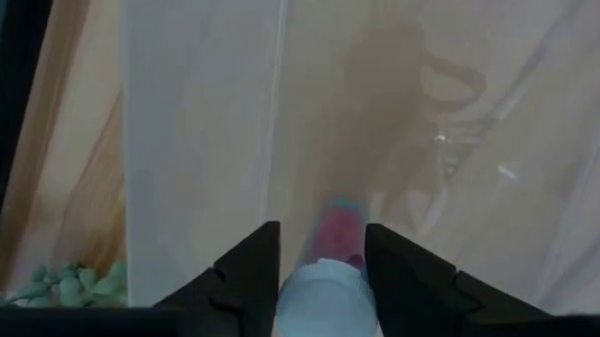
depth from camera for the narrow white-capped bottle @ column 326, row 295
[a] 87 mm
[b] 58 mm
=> a
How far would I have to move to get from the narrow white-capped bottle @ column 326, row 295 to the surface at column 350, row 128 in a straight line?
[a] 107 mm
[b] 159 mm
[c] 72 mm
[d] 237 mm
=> c
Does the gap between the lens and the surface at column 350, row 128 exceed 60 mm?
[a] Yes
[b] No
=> a
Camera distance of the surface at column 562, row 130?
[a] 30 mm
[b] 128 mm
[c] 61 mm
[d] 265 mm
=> b
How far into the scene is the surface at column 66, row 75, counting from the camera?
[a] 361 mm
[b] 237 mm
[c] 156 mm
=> c
